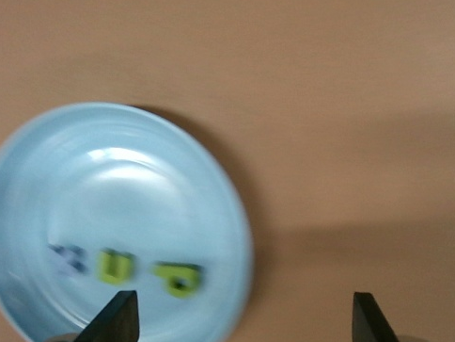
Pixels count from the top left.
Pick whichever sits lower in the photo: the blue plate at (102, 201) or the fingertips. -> The fingertips
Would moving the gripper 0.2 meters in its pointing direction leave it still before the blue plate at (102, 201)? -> No
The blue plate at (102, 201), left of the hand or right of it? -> Left
